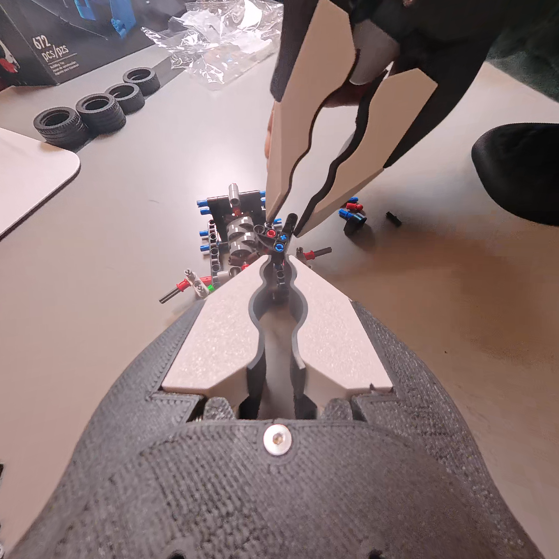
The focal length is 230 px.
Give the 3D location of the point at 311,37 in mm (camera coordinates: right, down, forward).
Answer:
(14, -108, 105)

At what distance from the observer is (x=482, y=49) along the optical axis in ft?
0.346

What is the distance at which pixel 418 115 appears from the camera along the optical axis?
0.387ft

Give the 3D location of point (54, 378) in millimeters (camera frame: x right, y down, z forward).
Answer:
(-150, 66, 156)

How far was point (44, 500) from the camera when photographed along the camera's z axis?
12.8 centimetres

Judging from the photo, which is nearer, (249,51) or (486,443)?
(486,443)

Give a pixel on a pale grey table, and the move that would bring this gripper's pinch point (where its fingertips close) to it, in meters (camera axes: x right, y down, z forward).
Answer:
(151,187), offset (-0.129, -0.078, 0.084)

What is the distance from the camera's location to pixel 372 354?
7.4 cm

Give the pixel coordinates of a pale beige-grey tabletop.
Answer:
(423, 302)

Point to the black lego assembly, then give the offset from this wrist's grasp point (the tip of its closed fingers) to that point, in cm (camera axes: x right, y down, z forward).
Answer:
[242,233], offset (-2.5, -1.7, 0.7)

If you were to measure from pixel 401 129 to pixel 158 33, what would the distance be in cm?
47.0

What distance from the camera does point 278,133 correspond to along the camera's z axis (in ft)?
0.407

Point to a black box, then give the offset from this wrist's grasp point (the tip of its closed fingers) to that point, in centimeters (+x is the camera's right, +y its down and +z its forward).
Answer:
(75,36), offset (-27.1, -30.9, 16.0)

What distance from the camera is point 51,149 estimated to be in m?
0.258

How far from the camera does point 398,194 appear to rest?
0.230 meters

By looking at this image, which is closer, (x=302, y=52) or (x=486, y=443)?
(x=302, y=52)

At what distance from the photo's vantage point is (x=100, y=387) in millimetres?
154

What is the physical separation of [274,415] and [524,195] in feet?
0.913

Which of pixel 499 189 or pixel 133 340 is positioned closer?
pixel 133 340

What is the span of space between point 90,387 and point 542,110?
0.544m

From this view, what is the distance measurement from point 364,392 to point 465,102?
1.340ft
